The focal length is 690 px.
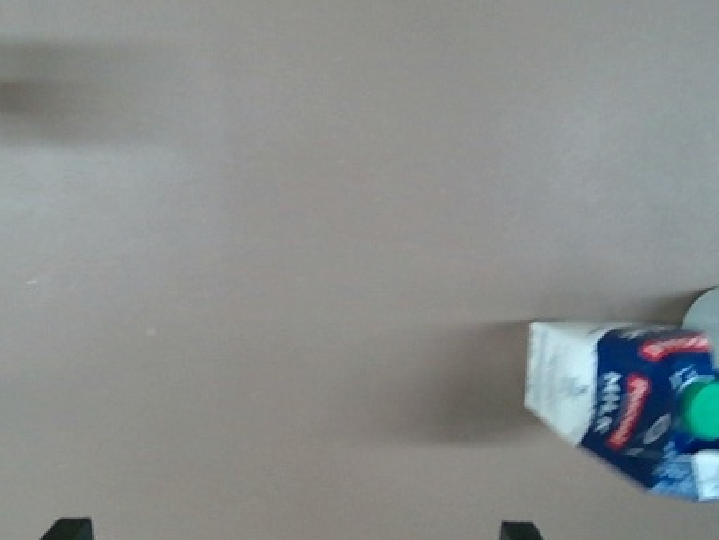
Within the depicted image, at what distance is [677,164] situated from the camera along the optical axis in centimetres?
56.4

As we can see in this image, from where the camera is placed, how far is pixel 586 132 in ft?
1.826

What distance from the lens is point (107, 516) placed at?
0.554m

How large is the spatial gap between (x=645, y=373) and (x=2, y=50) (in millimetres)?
508

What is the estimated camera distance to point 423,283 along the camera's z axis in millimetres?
557

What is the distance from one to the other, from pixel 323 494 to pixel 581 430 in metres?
0.223

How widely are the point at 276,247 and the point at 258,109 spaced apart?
10.8 centimetres

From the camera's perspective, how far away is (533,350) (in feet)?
1.827

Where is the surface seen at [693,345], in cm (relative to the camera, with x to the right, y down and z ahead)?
(19.0, 4.3, 39.5)

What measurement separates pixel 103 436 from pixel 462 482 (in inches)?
11.78

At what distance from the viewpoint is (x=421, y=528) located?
0.574 m

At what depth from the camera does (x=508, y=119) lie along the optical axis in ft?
1.809

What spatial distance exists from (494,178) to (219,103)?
0.223 metres

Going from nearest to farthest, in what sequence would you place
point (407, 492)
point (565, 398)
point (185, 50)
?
1. point (565, 398)
2. point (185, 50)
3. point (407, 492)

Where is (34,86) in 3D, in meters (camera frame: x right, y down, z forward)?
(-0.249, -0.141, 0.524)

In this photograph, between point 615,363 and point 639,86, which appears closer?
point 615,363

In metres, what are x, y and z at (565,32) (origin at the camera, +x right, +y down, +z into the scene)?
(0.160, -0.185, 0.549)

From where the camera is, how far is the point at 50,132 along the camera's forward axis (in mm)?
528

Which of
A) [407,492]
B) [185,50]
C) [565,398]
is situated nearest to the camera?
[565,398]

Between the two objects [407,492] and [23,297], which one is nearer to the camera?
[23,297]

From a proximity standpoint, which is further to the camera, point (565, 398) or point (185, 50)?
point (185, 50)

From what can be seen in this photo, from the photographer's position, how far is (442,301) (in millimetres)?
559

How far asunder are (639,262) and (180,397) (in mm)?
390
